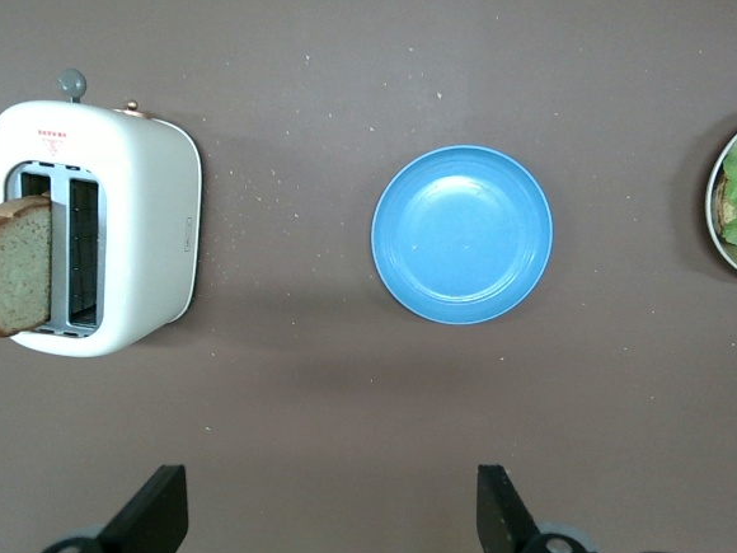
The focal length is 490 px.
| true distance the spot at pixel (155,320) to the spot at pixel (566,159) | 47 cm. |
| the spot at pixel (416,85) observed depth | 54 cm. |
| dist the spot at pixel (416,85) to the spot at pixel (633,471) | 54 cm. |
